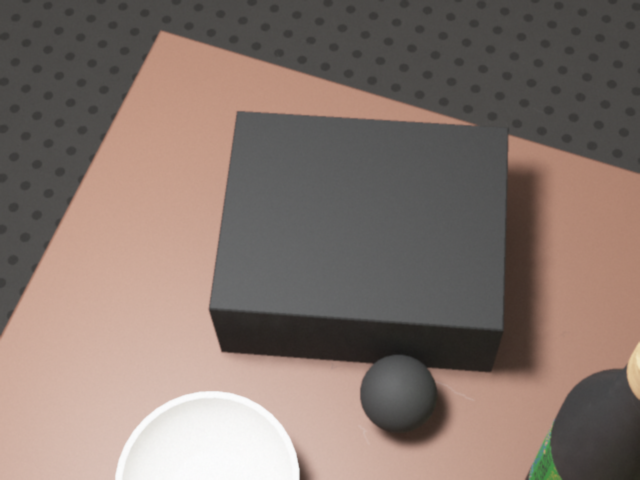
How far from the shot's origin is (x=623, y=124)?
144.5 cm

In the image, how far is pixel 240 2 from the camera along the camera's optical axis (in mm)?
1543

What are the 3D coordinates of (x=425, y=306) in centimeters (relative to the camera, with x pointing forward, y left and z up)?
(62.3, -5.6, -3.5)

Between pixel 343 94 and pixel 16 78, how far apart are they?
85.0 cm

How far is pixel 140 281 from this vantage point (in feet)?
2.32

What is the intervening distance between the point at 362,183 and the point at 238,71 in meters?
0.16

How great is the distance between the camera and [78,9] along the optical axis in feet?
5.07

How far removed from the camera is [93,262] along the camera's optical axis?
2.344 ft

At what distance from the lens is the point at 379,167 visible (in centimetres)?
66.1

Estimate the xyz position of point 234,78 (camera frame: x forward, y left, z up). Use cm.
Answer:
(76.9, 5.6, 10.6)

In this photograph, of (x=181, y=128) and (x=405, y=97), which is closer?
(x=181, y=128)

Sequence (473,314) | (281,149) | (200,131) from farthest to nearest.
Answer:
(200,131) → (281,149) → (473,314)

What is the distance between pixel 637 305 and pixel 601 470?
214 mm

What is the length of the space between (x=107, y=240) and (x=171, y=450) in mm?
144

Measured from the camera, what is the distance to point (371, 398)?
635 mm

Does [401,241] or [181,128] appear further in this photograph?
[181,128]

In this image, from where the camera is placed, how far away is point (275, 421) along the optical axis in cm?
62.9
